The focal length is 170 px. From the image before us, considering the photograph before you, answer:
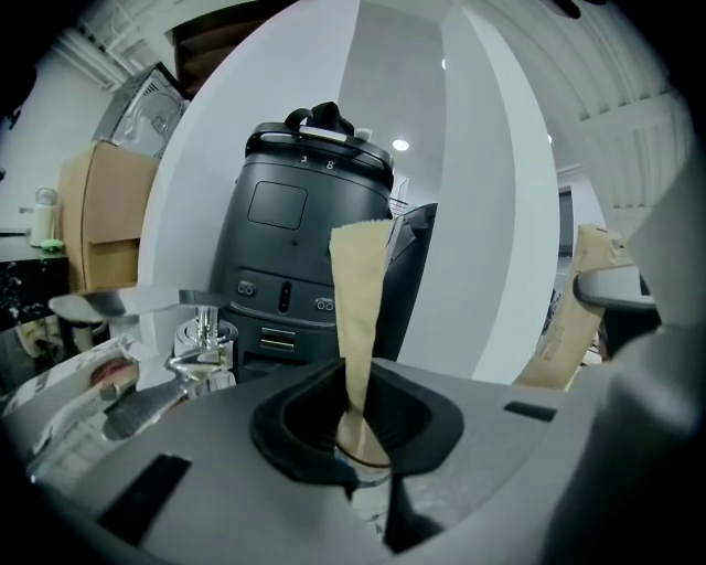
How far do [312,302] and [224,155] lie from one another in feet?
2.176

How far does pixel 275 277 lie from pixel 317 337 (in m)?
0.214

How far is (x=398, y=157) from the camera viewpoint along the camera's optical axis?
4469 mm

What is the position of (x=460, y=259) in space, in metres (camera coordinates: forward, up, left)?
(0.297, 0.041, -0.216)

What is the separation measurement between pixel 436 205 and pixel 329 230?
1.621ft

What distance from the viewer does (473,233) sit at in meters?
0.269

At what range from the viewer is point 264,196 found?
40.9 centimetres

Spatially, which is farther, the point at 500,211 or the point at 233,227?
the point at 233,227

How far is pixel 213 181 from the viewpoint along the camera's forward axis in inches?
18.02

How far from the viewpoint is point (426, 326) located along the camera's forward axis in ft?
1.197

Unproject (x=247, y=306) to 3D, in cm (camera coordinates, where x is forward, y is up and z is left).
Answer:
(43.4, -7.5, 30.2)

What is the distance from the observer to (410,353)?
1.306ft

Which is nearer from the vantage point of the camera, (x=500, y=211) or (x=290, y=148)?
(x=500, y=211)

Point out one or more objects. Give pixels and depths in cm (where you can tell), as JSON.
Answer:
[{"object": "dark bin", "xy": [297, 243], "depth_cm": 43.9}, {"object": "toothbrush", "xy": [359, 309]}]

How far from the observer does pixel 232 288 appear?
42.6cm

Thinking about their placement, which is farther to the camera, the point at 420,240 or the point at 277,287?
the point at 420,240

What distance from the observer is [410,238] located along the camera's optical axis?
0.746 metres

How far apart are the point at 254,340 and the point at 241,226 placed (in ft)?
1.103
